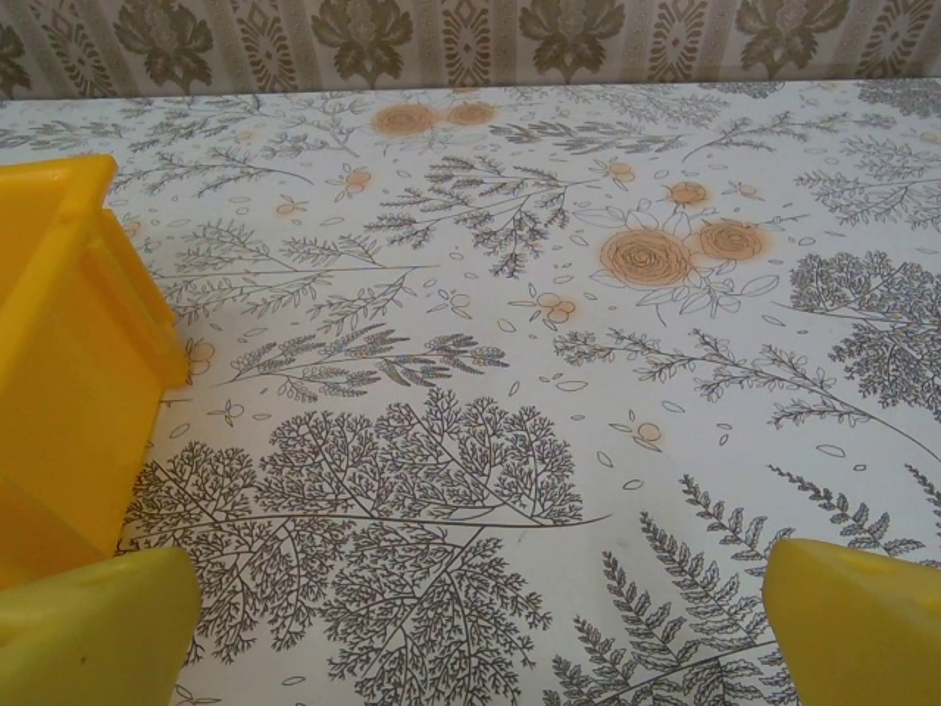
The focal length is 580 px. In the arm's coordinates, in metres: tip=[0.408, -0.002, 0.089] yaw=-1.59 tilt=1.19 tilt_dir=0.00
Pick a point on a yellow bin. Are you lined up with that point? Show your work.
Yellow bin: at (66, 339)
Going straight down, the gripper lands at: (495, 685)
Gap right in the picture ≈ -0.111 m
Gap up in the picture ≈ 0.071 m
Picture right, in the arm's axes = (cos(yaw), sin(yaw)) = (cos(-1.59), sin(-1.59)) = (-0.019, -1.000)
Picture up, in the arm's axes = (-sin(yaw), cos(yaw)) = (1.000, -0.019)
Move = gap right × picture right + gap up × picture up = -0.111 × (-0.019, -1.000) + 0.071 × (1.000, -0.019) = (0.073, 0.110) m
Target = tip + move = (0.408, -0.002) + (0.073, 0.110) = (0.481, 0.108) m
Distance to move = √(0.073² + 0.110²) = 0.132 m
Lined up (within 0.02 m)? 0.132 ≥ 0.02, so no
